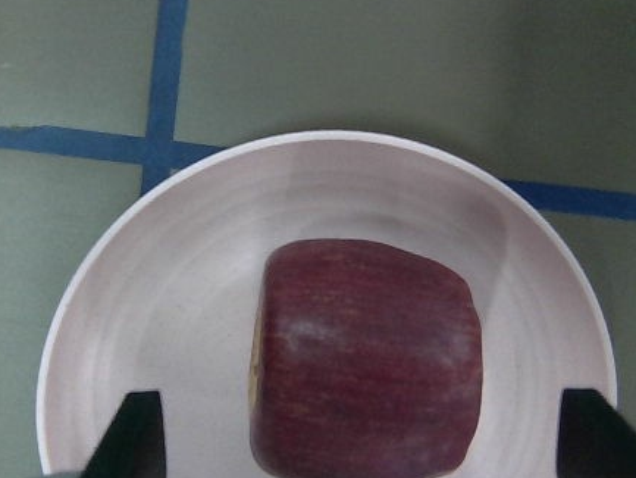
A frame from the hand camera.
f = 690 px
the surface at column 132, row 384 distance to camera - 25 centimeters
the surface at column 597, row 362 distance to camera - 23 centimeters
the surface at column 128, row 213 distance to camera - 21 centimeters
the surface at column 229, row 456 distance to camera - 25 centimeters
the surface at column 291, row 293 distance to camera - 18 centimeters
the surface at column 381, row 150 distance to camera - 22 centimeters
